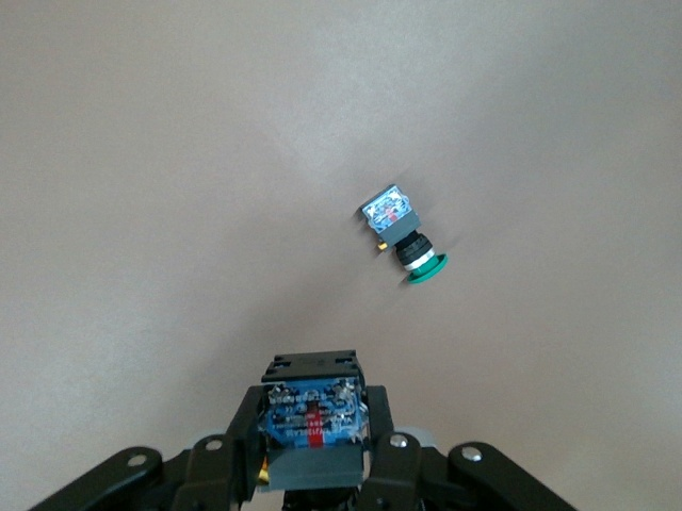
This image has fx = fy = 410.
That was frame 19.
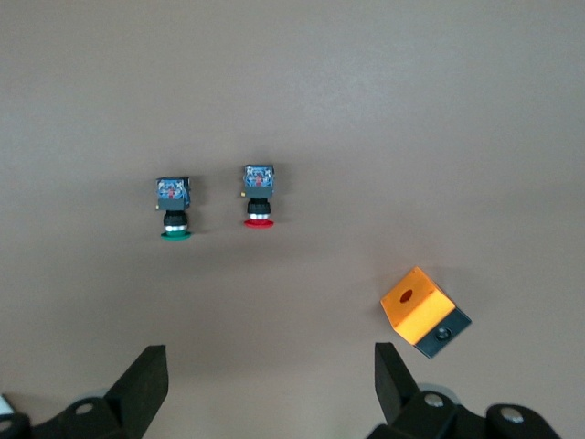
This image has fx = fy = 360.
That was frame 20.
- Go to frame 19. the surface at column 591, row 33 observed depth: 328 millimetres
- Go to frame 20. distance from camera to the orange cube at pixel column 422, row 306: 417 millimetres
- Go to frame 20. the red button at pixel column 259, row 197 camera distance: 430 millimetres
